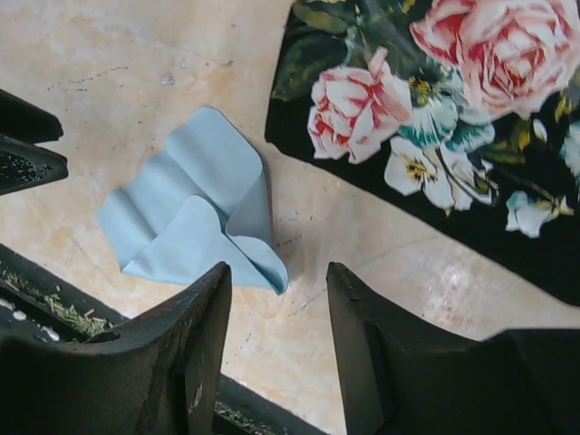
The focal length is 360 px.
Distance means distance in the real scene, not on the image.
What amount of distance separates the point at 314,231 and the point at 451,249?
7.7 cm

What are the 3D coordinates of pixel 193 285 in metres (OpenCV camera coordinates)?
(-0.031, 0.021, 0.114)

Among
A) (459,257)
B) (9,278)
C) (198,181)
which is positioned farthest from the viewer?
(9,278)

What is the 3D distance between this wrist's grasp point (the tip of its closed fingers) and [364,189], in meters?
0.066

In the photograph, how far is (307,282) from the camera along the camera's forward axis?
0.217m

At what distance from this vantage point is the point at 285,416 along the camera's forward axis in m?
0.230

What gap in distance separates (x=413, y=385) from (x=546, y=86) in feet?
0.569

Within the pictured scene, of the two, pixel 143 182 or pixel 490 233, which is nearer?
pixel 490 233

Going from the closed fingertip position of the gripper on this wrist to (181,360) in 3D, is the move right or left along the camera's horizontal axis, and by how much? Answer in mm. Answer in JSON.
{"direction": "left", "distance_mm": 20}

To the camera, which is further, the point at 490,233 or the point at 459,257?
the point at 459,257

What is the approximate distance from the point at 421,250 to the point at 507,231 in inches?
1.84

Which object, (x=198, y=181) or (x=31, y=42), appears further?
(x=31, y=42)

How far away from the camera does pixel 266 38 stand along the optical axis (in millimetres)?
212

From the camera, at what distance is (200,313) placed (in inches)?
3.66

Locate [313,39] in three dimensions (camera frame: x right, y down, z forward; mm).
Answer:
(12, -96, 188)

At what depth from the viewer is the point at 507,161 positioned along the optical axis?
0.164 meters

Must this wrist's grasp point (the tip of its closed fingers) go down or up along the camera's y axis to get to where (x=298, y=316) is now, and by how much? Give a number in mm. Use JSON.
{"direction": "down", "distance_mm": 40}

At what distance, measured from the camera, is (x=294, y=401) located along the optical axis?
0.225 m

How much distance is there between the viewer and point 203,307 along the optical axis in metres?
0.097

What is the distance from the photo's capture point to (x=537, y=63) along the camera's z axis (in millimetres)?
163

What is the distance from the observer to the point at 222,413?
0.253 m

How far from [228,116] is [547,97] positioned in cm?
16.9

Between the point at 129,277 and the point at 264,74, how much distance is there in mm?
165

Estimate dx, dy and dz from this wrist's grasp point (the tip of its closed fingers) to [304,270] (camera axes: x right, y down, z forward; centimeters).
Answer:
(1.2, 1.0, 6.8)

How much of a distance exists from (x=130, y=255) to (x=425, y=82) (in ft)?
0.700

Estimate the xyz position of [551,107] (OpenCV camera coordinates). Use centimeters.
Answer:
(12.2, -5.3, 16.4)

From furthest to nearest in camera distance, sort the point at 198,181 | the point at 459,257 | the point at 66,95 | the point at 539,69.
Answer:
the point at 66,95 > the point at 198,181 > the point at 459,257 > the point at 539,69
